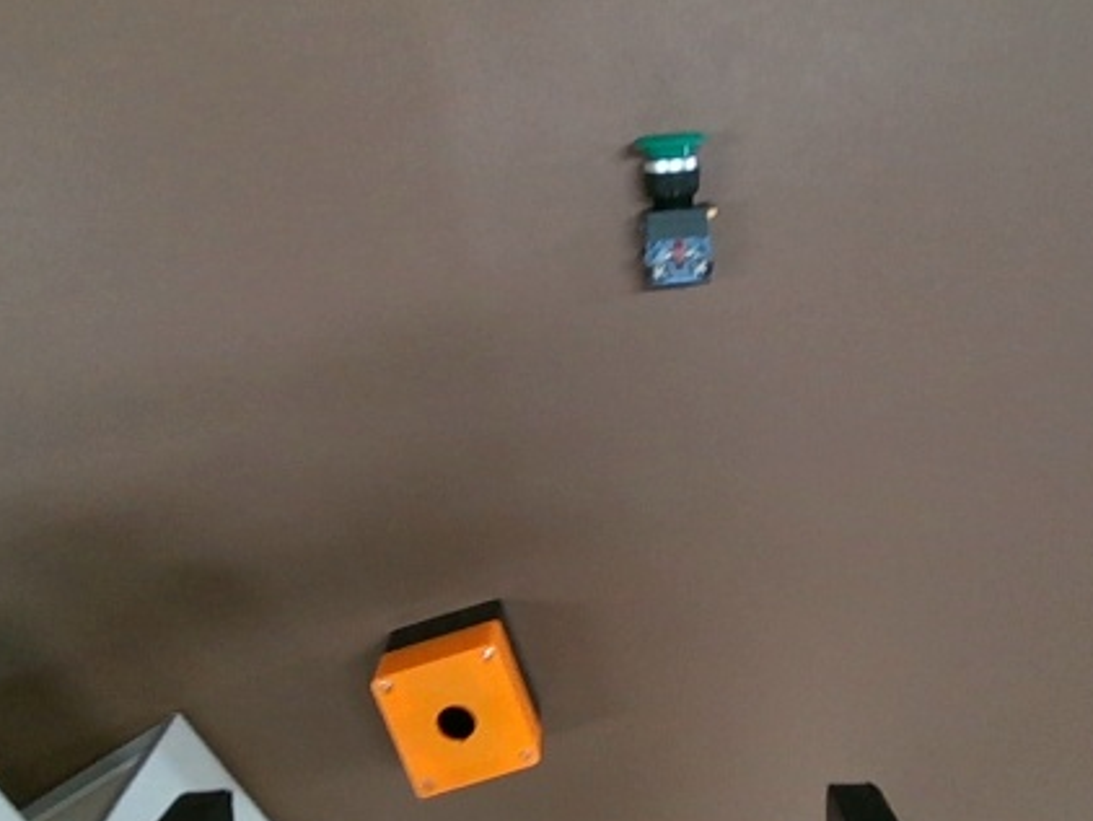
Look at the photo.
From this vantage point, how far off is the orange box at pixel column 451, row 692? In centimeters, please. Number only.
54.9
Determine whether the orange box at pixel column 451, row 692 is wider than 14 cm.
No
